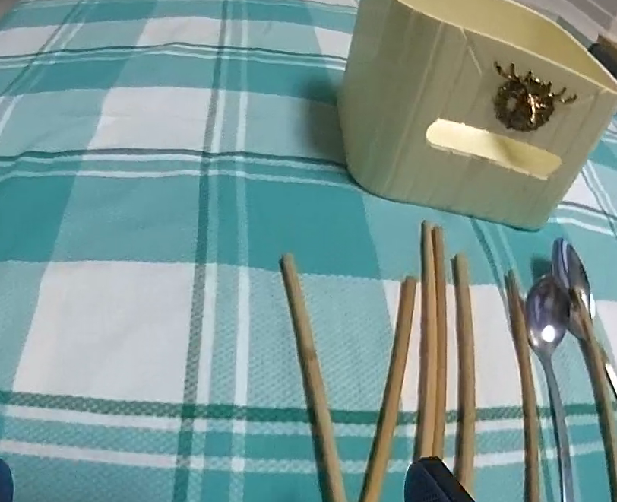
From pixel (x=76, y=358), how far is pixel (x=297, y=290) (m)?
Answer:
About 0.110m.
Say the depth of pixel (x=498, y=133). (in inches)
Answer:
About 10.0in.
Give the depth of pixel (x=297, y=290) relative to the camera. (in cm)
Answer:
About 23.1cm.
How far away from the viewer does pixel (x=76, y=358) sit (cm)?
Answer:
About 18.4cm.
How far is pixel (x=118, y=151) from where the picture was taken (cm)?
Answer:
About 28.1cm.
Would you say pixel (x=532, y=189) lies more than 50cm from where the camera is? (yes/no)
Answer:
No.
